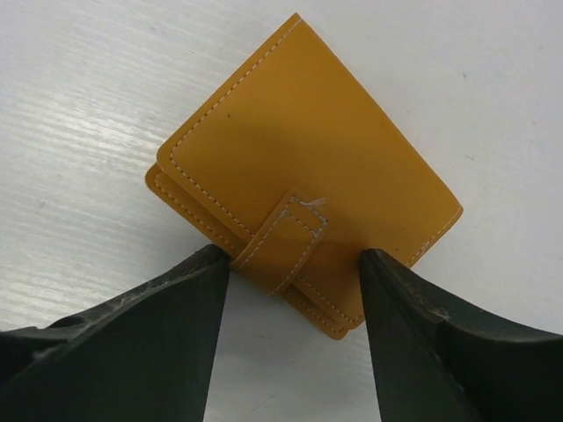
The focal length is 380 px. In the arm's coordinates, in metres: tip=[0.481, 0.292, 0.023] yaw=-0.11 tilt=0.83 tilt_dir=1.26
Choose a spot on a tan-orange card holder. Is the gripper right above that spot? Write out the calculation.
Tan-orange card holder: at (289, 170)
Spot straight below the gripper: (292, 255)
Offset right in the image ≈ -0.006 m
Offset up in the image ≈ 0.032 m
Image right, in the arm's axes = (cos(yaw), sin(yaw)) = (cos(-0.11), sin(-0.11)) = (0.994, -0.110)
Image up, in the arm's axes = (-sin(yaw), cos(yaw)) = (0.110, 0.994)
Move = offset right * image right + offset up * image up = -0.006 * (0.994, -0.110) + 0.032 * (0.110, 0.994) = (-0.002, 0.032) m
Target = tip + move = (0.481, 0.292) + (-0.002, 0.032) = (0.479, 0.324) m
Distance to move = sqrt((-0.002)^2 + 0.032^2) = 0.032 m
Lined up (within 0.02 m)? 0.032 >= 0.02, so no
